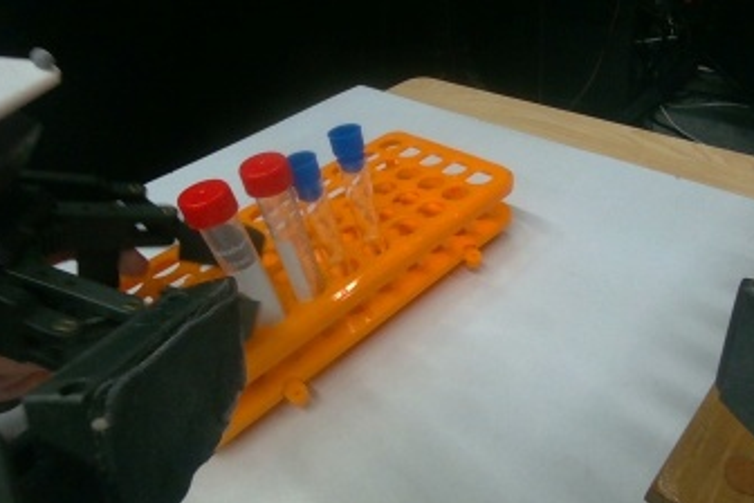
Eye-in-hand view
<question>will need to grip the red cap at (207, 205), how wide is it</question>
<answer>1.9 cm</answer>
